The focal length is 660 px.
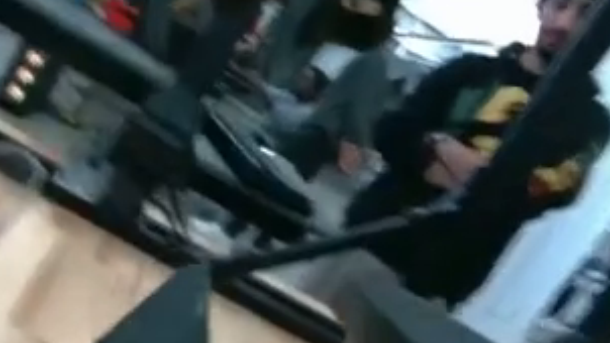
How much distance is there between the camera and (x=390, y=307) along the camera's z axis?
0.090 m

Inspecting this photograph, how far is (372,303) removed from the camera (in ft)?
0.300

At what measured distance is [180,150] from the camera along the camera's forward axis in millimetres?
725

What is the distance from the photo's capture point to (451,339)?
3.17 inches

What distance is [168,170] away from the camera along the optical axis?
0.735m
